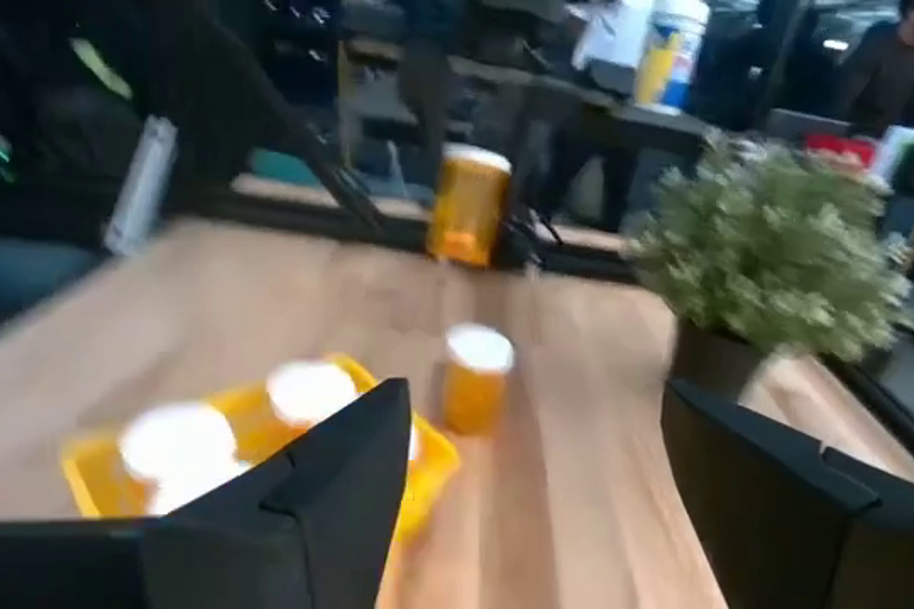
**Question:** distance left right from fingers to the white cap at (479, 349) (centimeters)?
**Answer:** 2.0 centimeters left

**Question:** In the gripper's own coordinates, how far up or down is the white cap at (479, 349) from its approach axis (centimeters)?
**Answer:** 10.2 centimeters down

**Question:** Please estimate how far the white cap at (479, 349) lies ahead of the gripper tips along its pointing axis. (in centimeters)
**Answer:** 24.3 centimeters

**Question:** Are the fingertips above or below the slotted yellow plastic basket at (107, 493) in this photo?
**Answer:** above

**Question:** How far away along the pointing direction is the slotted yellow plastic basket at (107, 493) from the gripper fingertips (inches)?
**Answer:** 3.8 inches

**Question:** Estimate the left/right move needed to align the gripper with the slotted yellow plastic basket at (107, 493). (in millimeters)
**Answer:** 177 millimeters left

